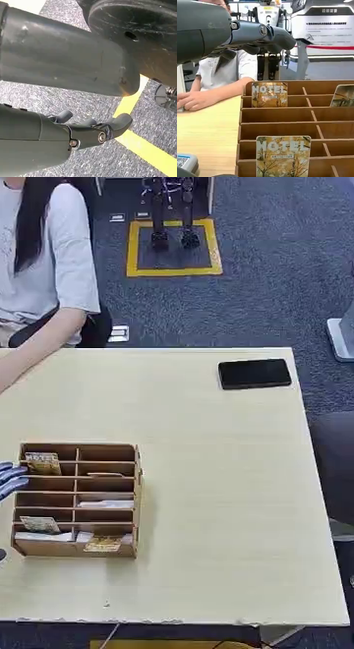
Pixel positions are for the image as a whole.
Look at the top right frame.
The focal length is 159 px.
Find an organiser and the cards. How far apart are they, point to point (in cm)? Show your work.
Organiser: at (317, 114), depth ~ 22.5 cm
Cards: at (269, 94), depth ~ 23.9 cm
Gap across the image ~ 7.2 cm
Depth gap = 23.9 - 22.5 = 1.4 cm
Distance = sqrt(gap across the image**2 + depth gap**2) = sqrt(7.2**2 + 1.4**2) = 7.3 cm
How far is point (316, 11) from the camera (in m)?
4.93
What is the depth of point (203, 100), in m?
0.51
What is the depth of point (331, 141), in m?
0.18
